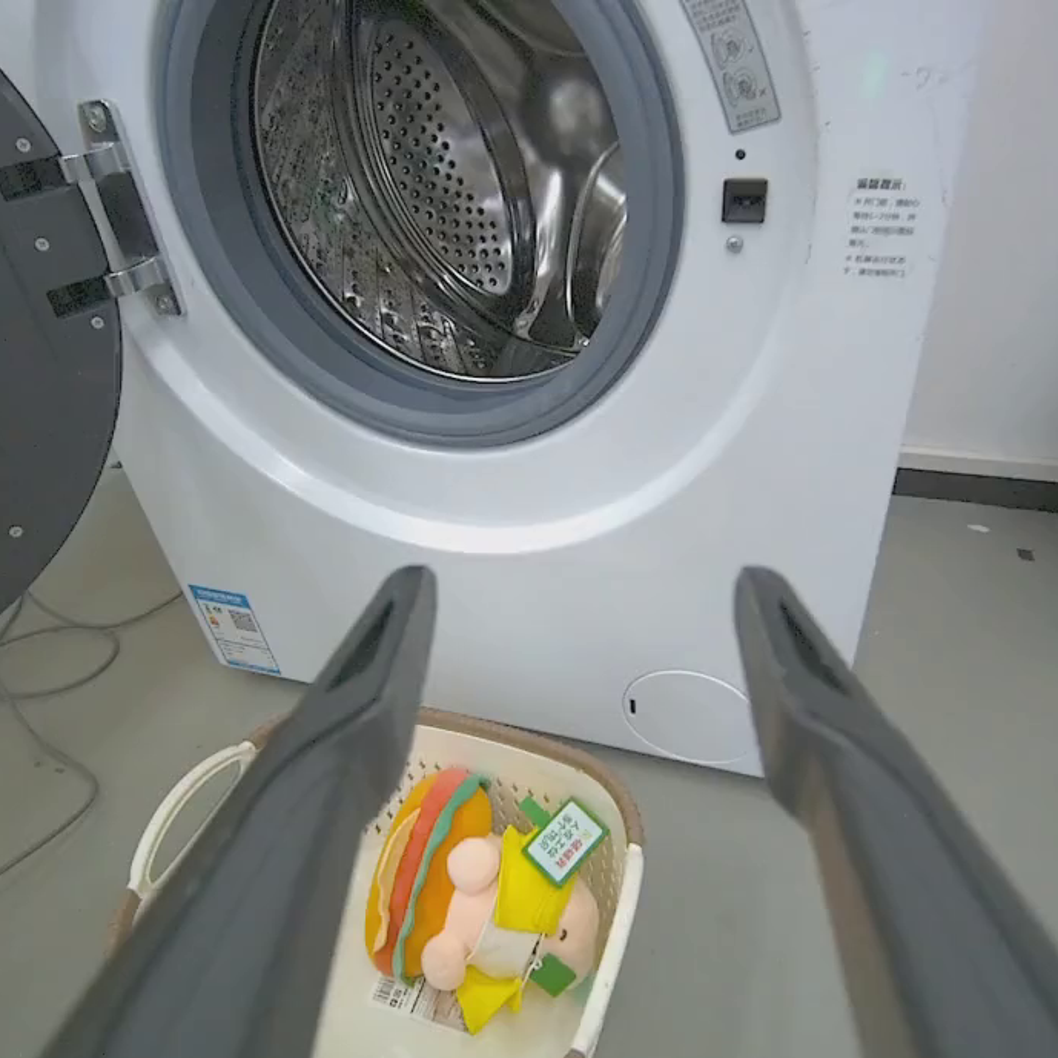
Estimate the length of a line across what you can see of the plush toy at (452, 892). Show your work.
True span ≈ 15.6 cm
Edges: (389, 835), (561, 993)
Apparent span = √((561 - 389)² + (993 - 835)²) = 234 px
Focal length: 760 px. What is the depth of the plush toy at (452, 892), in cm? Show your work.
Distance from the camera = focal length · true span / apparent span = 760 · 15.6 / 234 = 50.7 cm
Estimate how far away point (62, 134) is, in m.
0.490
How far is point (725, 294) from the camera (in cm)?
42.6
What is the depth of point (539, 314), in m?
0.876
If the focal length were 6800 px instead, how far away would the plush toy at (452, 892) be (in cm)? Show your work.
Distance from the camera = focal length · true span / apparent span = 6800 · 15.6 / 234 = 453.3 cm
